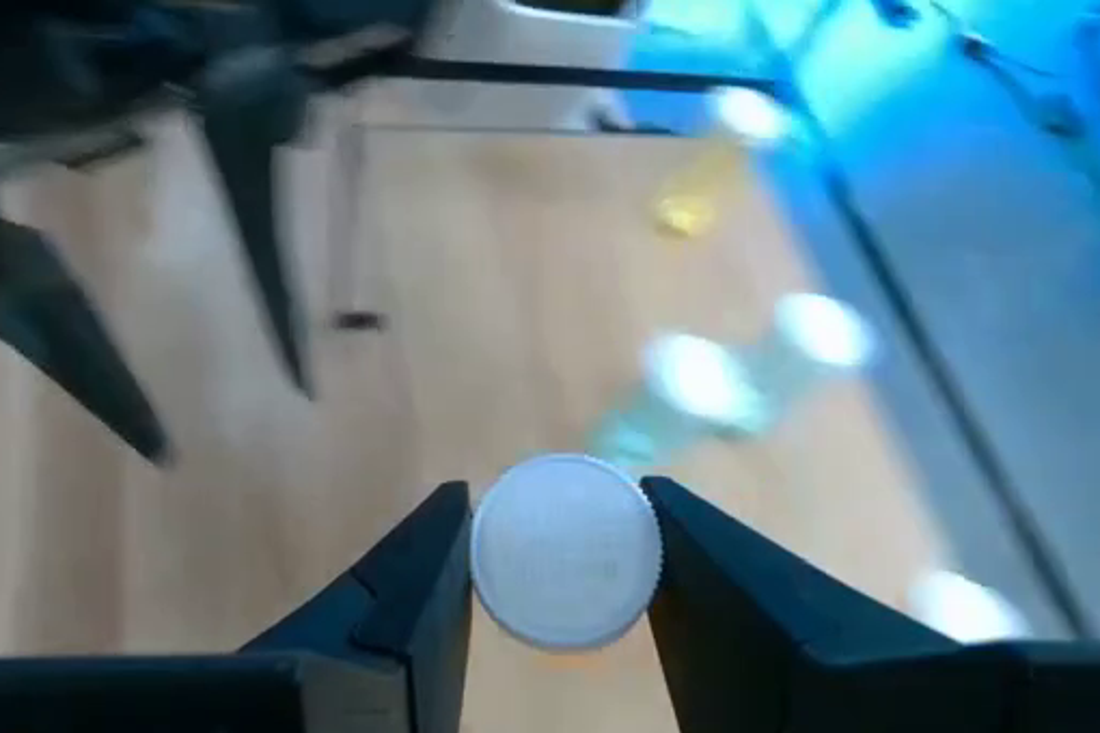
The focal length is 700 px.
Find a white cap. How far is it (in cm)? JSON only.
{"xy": [564, 527], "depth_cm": 9.3}
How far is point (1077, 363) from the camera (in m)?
1.873
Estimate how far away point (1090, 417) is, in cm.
178.3
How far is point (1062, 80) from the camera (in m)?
2.588
